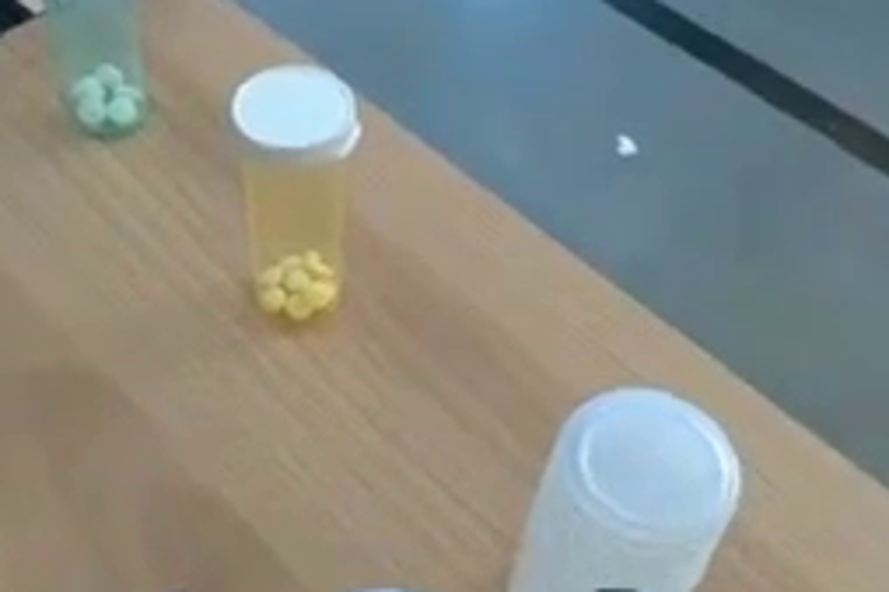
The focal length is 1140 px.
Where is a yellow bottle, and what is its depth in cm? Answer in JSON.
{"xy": [292, 103], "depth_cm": 24.2}
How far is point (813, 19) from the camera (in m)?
1.899
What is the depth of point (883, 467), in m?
1.427
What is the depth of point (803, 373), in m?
1.504
